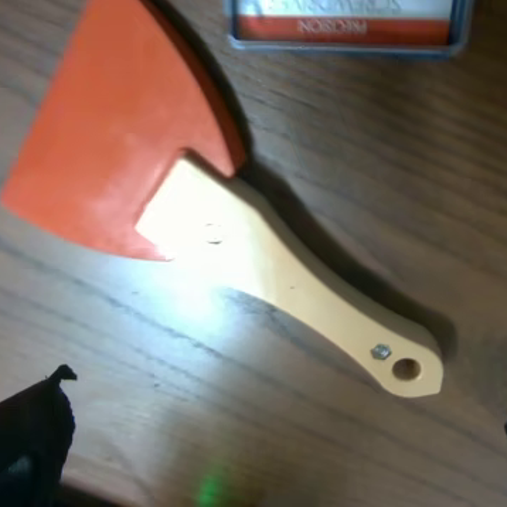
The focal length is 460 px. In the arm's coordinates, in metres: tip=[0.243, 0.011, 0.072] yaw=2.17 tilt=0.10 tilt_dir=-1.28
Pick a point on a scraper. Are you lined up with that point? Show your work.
Scraper: at (122, 183)
Where the gripper would land: (306, 268)
Gap right in the image ≈ -0.067 m
Gap up in the image ≈ 0.025 m
Image right, in the arm's axes = (cos(yaw), sin(yaw)) = (cos(2.17), sin(2.17)) = (-0.564, 0.826)
Image up, in the arm's axes = (-sin(yaw), cos(yaw)) = (-0.826, -0.564)
Move = gap right × image right + gap up × image up = -0.067 × (-0.564, 0.826) + 0.025 × (-0.826, -0.564) = (0.017, -0.069) m
Target = tip + move = (0.243, 0.011) + (0.017, -0.069) = (0.260, -0.058) m
Length of the move = √(0.017² + (-0.069)²) = 0.071 m
Lined up (within 0.02 m)? 0.071 ≥ 0.02, so no
